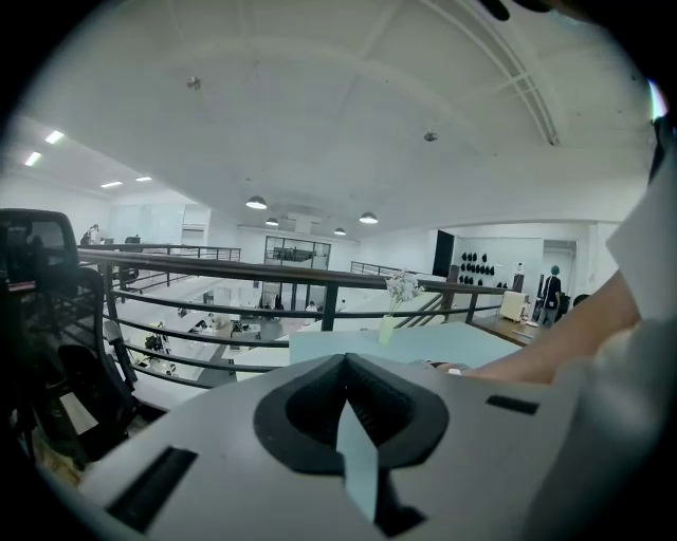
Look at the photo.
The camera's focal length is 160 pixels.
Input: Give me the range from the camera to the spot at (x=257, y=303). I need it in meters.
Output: 7.312 meters or so.
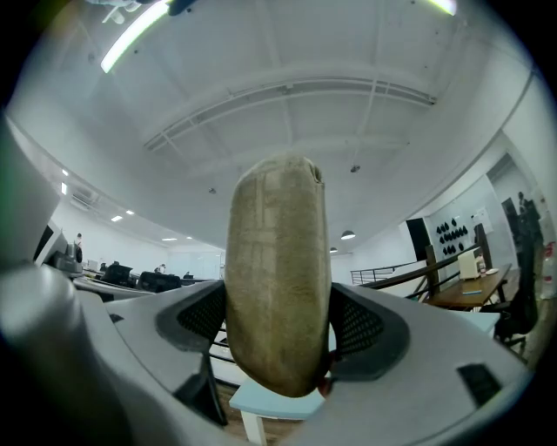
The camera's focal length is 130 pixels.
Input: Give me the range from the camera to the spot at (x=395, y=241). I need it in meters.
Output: 3.519 meters or so.
